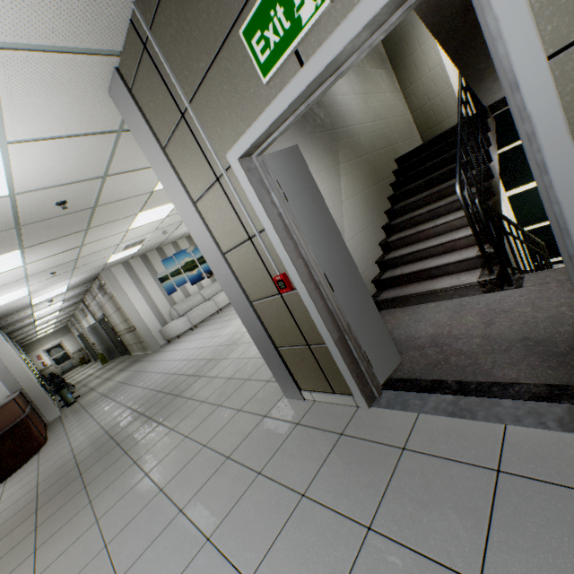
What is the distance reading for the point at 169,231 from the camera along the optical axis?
9.18 m

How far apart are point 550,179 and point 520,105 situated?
1.02 feet

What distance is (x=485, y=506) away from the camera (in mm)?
1317

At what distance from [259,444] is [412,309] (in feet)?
7.44

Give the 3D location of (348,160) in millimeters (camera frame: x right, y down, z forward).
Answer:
(935, -1917, 4367)

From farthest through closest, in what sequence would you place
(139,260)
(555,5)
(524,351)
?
(139,260), (524,351), (555,5)

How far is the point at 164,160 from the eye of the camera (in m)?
2.43

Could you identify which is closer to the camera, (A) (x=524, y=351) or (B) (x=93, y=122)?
(A) (x=524, y=351)

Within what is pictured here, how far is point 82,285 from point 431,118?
11814 millimetres

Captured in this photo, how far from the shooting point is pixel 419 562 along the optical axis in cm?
125

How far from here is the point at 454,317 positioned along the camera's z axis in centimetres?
285

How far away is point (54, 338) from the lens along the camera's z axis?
22.4 metres

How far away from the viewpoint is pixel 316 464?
203cm

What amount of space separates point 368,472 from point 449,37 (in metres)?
4.33

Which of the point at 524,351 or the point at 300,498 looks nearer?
the point at 300,498

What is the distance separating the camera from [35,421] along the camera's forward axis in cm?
662

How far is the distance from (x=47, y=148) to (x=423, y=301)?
4275 mm

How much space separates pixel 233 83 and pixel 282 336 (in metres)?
1.90

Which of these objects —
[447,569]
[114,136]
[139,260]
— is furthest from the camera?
[139,260]

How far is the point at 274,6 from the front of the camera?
133 centimetres

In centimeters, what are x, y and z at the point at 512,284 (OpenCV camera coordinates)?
(225, -2, 286)

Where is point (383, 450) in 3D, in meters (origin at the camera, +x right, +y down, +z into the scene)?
(0.62, 1.06, 1.86)

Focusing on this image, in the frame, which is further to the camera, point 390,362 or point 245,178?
point 390,362
